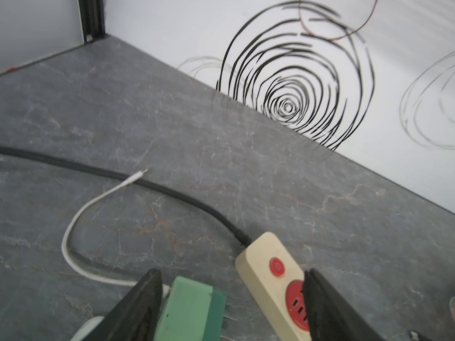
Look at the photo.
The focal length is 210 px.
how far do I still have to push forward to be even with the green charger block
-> 1.0 inches.
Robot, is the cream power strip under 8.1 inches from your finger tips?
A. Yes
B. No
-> A. Yes
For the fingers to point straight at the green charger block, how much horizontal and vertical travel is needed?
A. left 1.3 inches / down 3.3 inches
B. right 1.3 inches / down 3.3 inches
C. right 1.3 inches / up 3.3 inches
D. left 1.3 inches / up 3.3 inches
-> A. left 1.3 inches / down 3.3 inches
